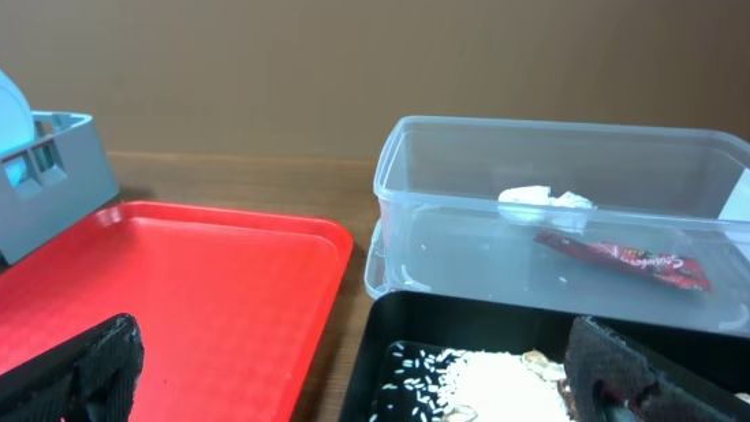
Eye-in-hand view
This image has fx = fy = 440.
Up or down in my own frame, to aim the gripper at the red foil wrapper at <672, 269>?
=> down
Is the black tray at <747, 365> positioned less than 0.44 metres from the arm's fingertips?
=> yes
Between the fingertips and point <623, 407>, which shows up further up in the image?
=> the fingertips
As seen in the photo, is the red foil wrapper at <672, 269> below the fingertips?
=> no
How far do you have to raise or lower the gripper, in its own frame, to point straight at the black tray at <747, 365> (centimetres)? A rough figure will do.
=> 15 centimetres down
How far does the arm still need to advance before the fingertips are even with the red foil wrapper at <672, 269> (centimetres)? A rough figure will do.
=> about 19 centimetres
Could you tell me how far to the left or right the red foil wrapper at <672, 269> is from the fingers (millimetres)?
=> 226 millimetres right
